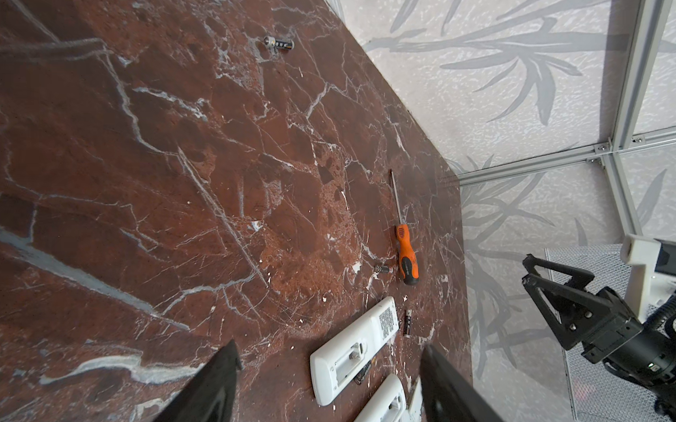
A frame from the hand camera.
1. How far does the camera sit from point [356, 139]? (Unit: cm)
42.8 cm
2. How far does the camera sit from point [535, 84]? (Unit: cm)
59.7 cm
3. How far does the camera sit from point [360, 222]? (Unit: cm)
40.4 cm
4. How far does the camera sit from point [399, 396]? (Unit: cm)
38.7 cm
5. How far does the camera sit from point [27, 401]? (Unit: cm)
13.4 cm
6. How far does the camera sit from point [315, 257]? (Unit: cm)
31.9 cm
